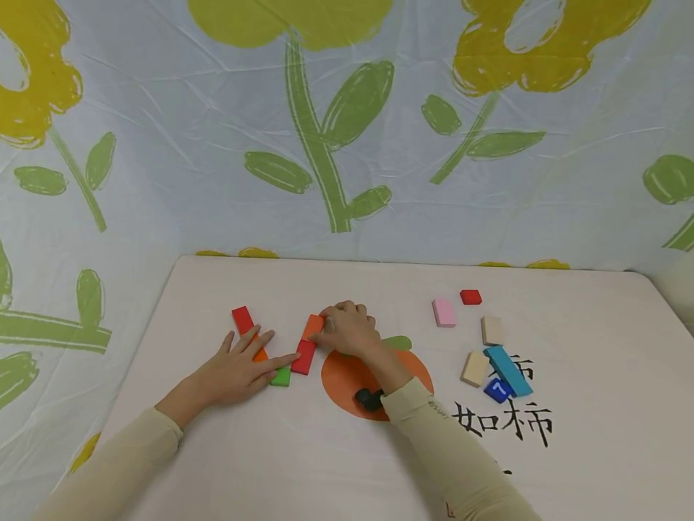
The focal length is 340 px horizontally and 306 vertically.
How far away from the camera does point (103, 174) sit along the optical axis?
45.8 cm

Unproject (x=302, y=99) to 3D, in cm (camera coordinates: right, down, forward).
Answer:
(-6.0, -24.2, 45.4)

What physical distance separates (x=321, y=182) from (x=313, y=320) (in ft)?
0.917

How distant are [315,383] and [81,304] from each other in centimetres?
38.1

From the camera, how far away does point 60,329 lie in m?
0.386

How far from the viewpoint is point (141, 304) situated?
58.1 centimetres

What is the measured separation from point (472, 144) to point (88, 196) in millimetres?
553

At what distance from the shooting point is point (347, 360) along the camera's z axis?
0.599 m

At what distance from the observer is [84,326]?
0.435 metres

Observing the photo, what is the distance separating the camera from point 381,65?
41.8 centimetres

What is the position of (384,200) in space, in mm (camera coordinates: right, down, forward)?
(64, -115, 600)

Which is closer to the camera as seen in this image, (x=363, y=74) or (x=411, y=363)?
(x=363, y=74)

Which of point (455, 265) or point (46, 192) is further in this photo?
point (455, 265)

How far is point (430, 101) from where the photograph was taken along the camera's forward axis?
461mm

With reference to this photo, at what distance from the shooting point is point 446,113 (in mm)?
477

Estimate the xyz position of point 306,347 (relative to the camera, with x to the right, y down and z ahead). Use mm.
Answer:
(-72, 173, 599)

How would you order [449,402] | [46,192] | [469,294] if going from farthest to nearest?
1. [469,294]
2. [449,402]
3. [46,192]

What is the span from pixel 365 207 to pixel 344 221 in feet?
0.183

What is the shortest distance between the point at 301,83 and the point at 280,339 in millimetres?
459

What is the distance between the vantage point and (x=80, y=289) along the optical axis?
422mm

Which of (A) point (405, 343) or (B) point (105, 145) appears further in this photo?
(A) point (405, 343)

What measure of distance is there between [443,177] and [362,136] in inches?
6.16

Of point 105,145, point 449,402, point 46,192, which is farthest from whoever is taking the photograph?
point 449,402
